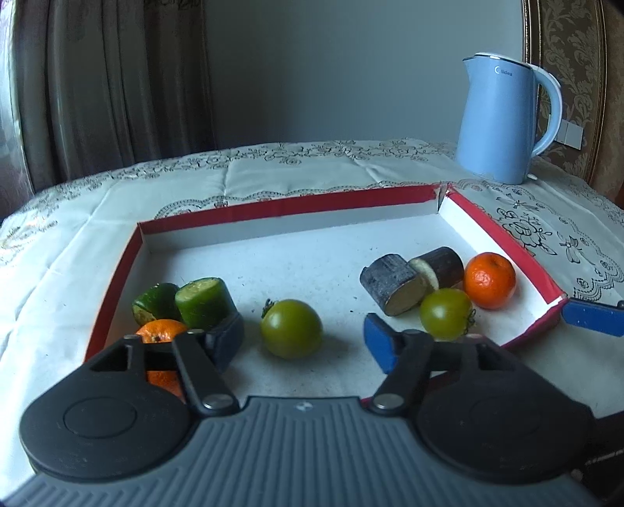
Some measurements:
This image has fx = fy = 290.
From the lens, the mandarin is about 0.18 m away.
A gripper closing on the green tomato needs an opening of about 0.03 m.
From the green tomato located at (291, 328) to the mandarin located at (490, 280) it is 0.14 m.
Measured from the camera, the green tomato is 0.14 m away.
